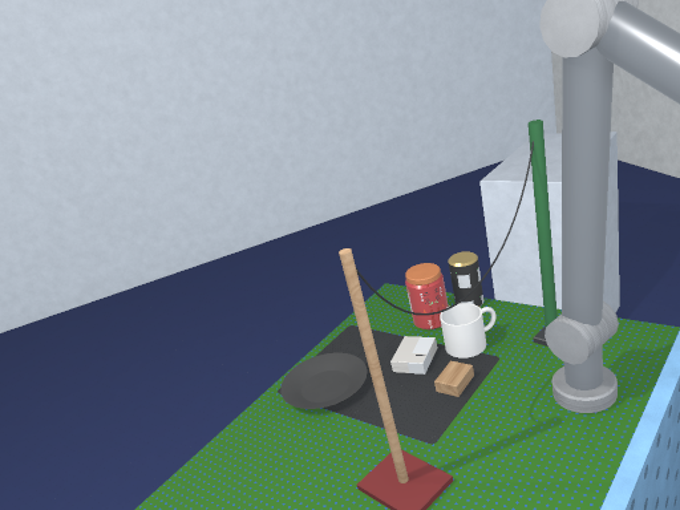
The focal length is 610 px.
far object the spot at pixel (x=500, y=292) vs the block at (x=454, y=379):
The spot at pixel (x=500, y=292).
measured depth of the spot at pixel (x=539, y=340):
1.2 metres.
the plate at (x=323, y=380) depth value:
1.3 metres.
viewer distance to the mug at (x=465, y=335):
1.2 metres.
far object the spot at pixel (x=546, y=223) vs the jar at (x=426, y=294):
The jar at (x=426, y=294).
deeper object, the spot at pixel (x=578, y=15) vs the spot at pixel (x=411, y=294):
The spot at pixel (x=411, y=294).
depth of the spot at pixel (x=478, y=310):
1.2 metres.
